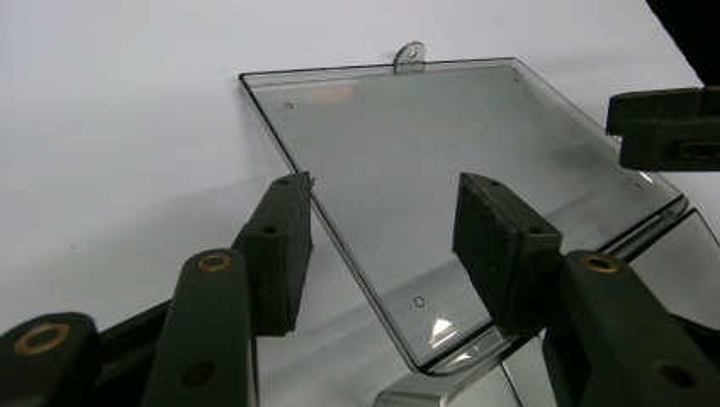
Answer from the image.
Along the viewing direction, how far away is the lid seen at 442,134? about 188 mm
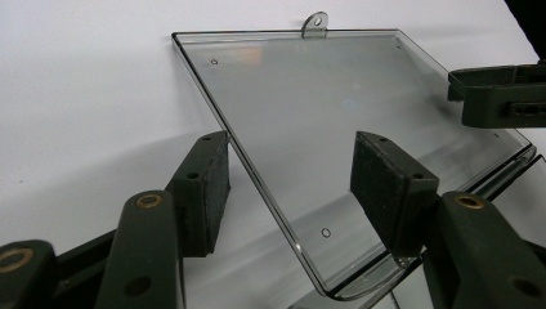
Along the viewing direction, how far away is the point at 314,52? about 174 mm
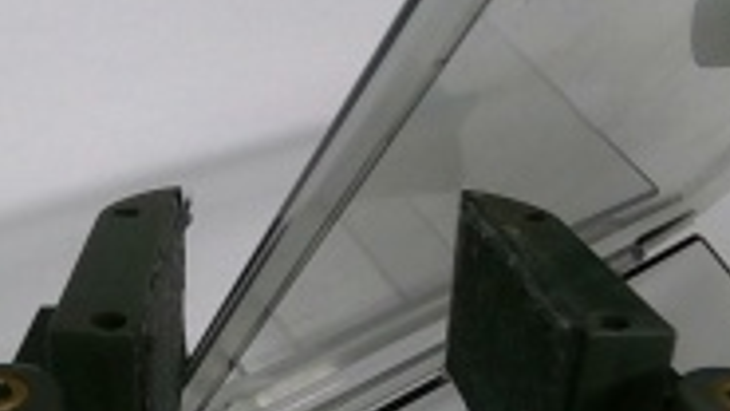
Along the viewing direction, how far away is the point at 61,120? about 221 mm
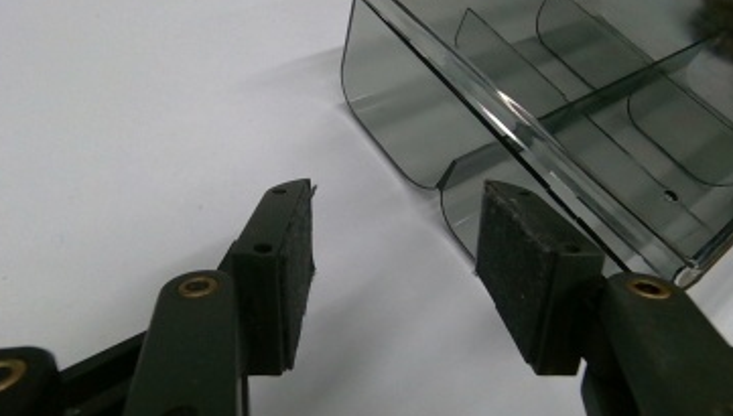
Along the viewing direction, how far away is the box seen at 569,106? about 162 mm
